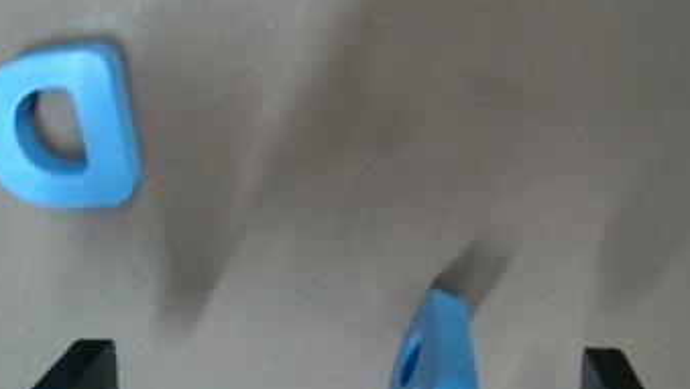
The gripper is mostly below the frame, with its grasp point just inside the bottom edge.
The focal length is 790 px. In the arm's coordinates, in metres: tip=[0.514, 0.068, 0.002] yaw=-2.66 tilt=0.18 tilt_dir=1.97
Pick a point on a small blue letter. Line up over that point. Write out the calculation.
Small blue letter: at (41, 178)
Spot straight below the gripper: (353, 357)
Error right in the image ≈ -0.058 m
Error up in the image ≈ 0.046 m
Image right, in the arm's axes = (cos(yaw), sin(yaw)) = (cos(-2.66), sin(-2.66)) = (-0.886, -0.463)
Image up, in the arm's axes = (-sin(yaw), cos(yaw)) = (0.463, -0.886)
Move = error right * image right + error up * image up = -0.058 * (-0.886, -0.463) + 0.046 * (0.463, -0.886) = (0.073, -0.014) m
Goal = tip + move = (0.514, 0.068) + (0.073, -0.014) = (0.587, 0.054) m
Length of the move = sqrt(0.073^2 + (-0.014)^2) = 0.074 m
Lined up to begin with (within 0.02 m)? 0.074 >= 0.02, so no
